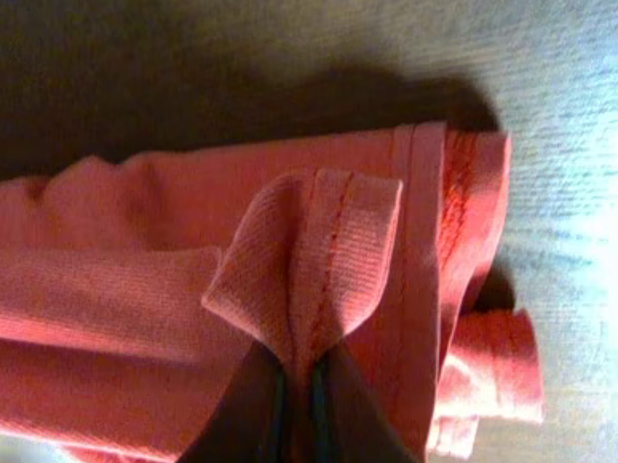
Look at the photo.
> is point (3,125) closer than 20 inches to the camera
Yes.
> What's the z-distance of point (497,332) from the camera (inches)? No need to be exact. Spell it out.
Seven inches.
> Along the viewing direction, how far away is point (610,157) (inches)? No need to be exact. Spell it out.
Six inches.
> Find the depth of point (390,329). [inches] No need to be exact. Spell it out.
Five inches.
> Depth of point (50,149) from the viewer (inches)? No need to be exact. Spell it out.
Eight inches.
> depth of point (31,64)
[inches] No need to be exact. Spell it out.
Seven inches.
